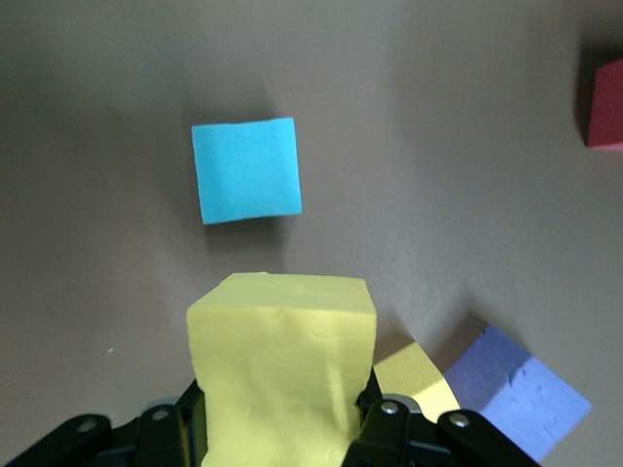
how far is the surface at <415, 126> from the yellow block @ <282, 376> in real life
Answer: I get 8.8 inches.
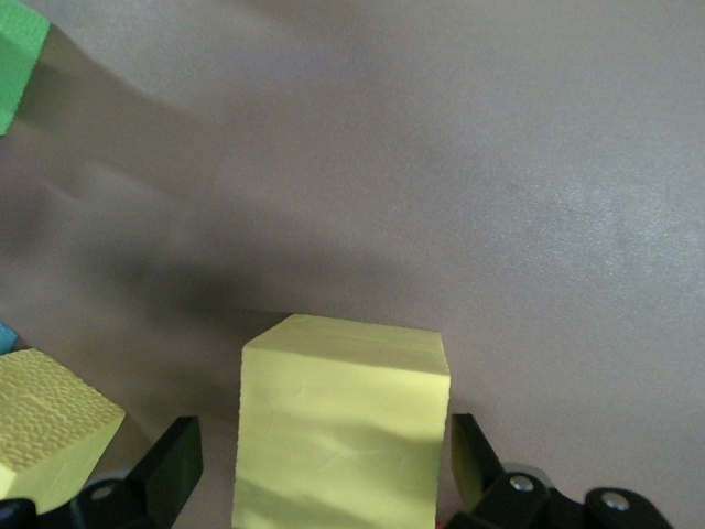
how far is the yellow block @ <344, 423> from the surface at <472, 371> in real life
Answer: I get 2.9 inches.
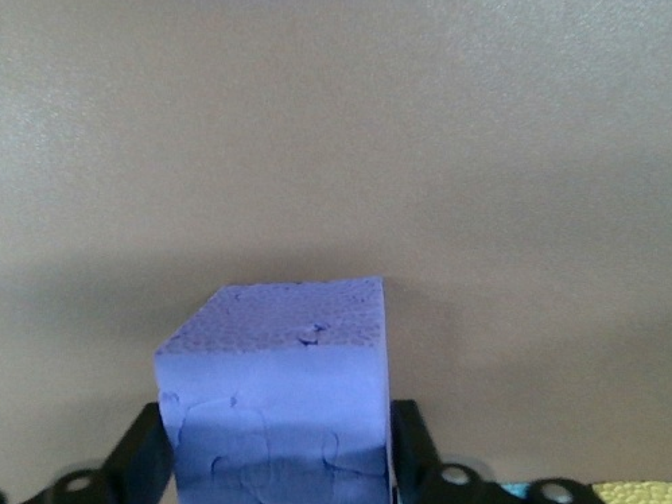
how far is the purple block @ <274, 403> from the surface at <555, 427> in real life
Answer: I get 4.4 inches.
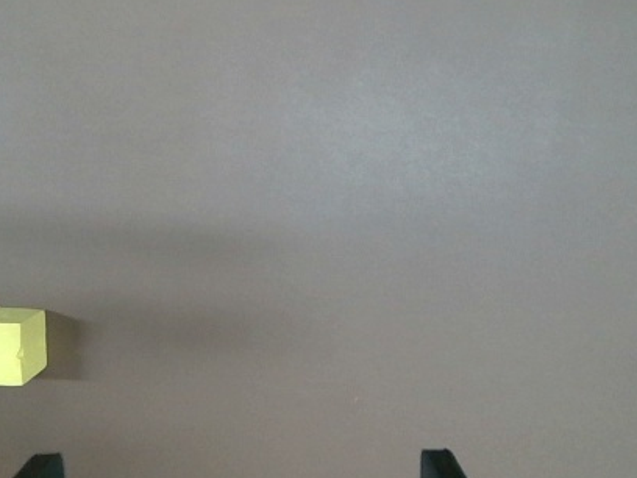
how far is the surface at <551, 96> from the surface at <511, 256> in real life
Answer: I get 6.2 inches.
